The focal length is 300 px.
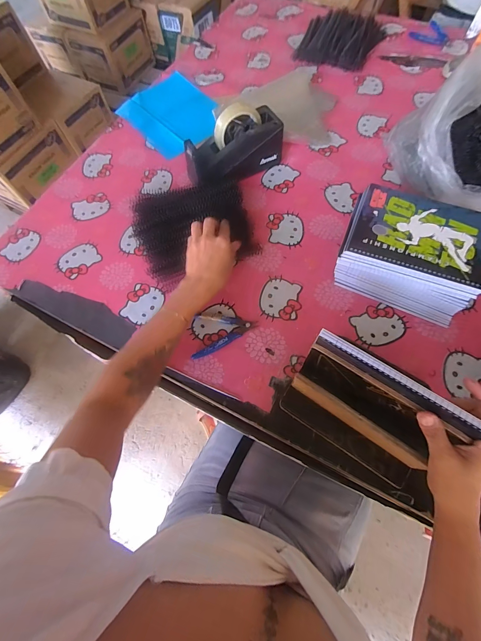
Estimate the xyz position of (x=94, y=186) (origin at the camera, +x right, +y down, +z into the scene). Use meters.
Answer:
(-0.339, -0.311, 0.685)

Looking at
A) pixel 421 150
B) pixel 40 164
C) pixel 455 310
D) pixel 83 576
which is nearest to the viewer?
pixel 83 576

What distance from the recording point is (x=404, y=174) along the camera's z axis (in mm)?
593

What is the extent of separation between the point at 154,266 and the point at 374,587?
1362mm

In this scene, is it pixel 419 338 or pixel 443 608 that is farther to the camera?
pixel 419 338

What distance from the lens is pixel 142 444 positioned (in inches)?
51.61

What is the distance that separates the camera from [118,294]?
55.8cm

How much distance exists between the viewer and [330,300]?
52.9cm

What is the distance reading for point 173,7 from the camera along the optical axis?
1987mm

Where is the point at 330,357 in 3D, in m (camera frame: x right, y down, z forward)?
(0.112, 0.046, 0.369)

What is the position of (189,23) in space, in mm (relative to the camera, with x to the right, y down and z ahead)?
(-355, -2052, 2039)

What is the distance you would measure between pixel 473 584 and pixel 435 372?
0.849 feet

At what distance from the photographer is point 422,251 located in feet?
1.447

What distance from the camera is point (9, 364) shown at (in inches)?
53.15

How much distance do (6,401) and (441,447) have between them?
1.733 meters

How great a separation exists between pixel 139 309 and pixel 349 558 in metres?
0.591

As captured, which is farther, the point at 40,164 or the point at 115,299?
the point at 40,164

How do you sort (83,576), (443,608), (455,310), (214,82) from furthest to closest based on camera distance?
1. (214,82)
2. (455,310)
3. (443,608)
4. (83,576)

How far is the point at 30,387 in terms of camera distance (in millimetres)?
1452

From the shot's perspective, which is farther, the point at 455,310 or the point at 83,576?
the point at 455,310

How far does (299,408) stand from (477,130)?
1.848 feet

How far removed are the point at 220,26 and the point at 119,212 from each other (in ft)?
2.575

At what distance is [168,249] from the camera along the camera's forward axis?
56.8cm
